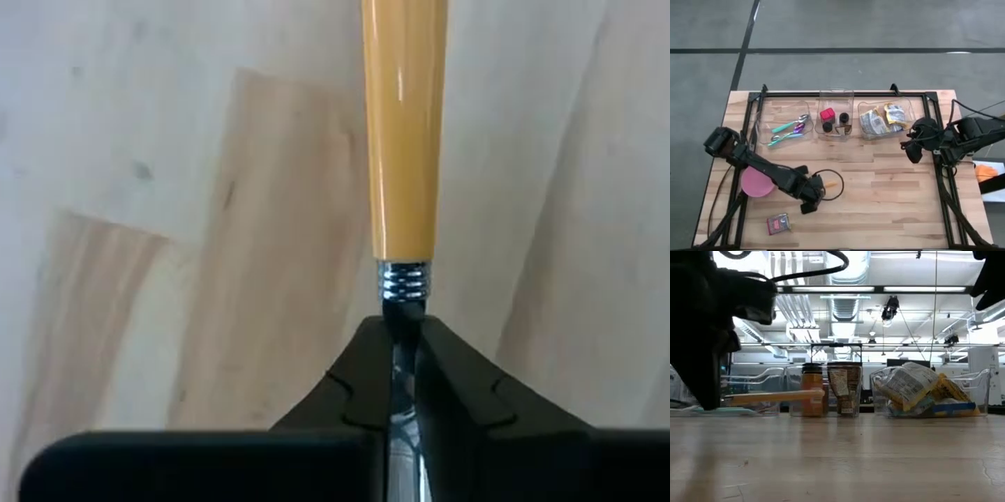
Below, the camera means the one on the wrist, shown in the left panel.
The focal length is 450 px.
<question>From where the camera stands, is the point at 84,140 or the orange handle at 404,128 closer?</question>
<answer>The orange handle at 404,128.</answer>
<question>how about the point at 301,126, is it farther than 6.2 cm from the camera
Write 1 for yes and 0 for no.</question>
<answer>1</answer>
